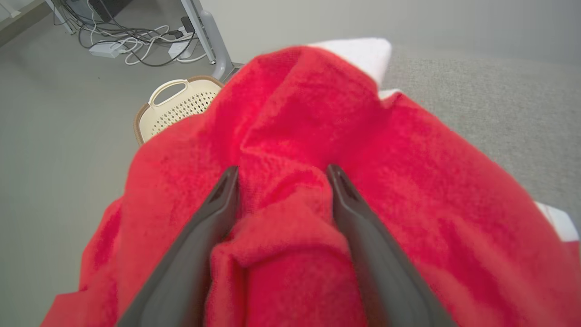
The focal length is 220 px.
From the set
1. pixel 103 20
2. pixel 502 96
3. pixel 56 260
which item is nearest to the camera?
pixel 502 96

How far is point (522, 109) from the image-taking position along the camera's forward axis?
0.155 meters

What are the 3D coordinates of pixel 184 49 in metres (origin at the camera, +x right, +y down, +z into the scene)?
(-0.443, -0.452, 0.924)

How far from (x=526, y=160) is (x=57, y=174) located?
3.481 ft

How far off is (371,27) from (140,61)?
36.98 inches

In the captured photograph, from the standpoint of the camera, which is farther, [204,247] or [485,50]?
[485,50]

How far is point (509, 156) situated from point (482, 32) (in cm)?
40.3

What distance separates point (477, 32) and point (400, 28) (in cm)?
13.5

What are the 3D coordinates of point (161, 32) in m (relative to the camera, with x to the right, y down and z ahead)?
(-0.597, -0.584, 1.020)

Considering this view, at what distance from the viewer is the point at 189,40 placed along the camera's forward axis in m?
0.940

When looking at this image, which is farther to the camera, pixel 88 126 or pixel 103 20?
pixel 103 20

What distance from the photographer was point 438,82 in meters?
0.184

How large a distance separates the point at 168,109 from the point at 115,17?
1127 mm

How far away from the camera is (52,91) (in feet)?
3.117

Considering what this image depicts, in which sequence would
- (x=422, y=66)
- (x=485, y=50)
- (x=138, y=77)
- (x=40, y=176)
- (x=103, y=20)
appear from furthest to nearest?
(x=103, y=20)
(x=138, y=77)
(x=40, y=176)
(x=485, y=50)
(x=422, y=66)

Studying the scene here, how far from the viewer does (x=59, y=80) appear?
98.6cm

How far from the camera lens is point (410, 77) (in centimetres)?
19.3

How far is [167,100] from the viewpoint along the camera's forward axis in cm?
59.2

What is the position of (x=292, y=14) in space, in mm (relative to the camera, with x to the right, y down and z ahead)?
(5, -328, 508)

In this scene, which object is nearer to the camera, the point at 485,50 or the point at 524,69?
the point at 524,69

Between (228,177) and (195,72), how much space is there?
87.6cm

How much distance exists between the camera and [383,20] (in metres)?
0.443

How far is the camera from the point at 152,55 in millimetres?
937
